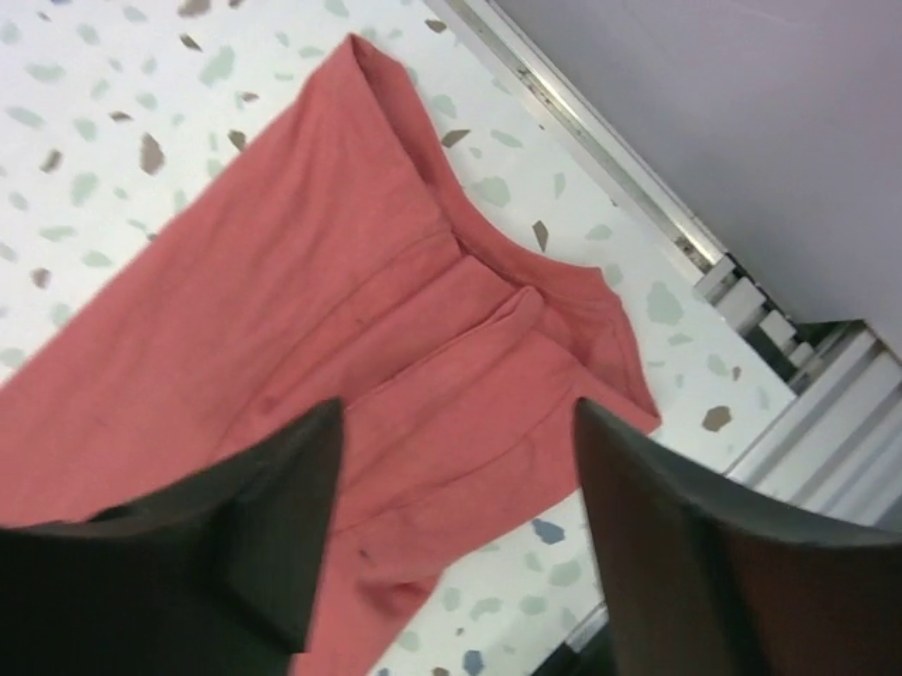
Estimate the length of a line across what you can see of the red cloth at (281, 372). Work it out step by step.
True span ≈ 25.1 cm
Edges: (152, 245), (464, 552)
Span in the image = √((464 - 152)² + (552 - 245)²) = 438 px
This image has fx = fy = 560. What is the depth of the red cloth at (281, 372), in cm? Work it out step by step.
Distance from the camera = focal length · true span / span in the image = 560 · 25.1 / 438 = 32.1 cm
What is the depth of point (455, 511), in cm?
32.1
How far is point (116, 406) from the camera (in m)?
0.309
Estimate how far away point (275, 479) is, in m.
0.094
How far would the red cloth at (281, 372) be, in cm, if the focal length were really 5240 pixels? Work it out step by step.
Distance from the camera = focal length · true span / span in the image = 5240 · 25.1 / 438 = 300.3 cm
